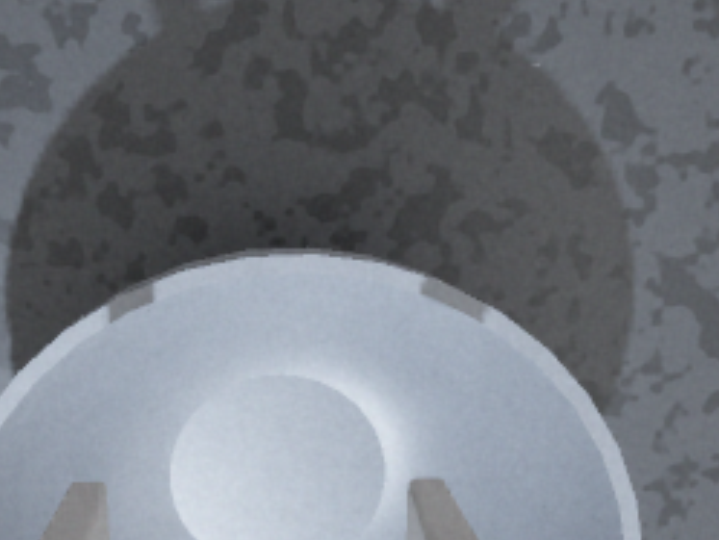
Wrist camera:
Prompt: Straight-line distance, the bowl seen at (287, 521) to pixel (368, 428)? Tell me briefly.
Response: Somewhere around 2.8 centimetres.

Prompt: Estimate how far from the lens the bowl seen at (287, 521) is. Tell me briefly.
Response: Depth: 22.7 centimetres.

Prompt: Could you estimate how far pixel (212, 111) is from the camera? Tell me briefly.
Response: Pixel (212, 111) sits about 20.7 centimetres away.

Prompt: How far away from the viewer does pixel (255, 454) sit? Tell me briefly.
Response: Approximately 22.2 centimetres.

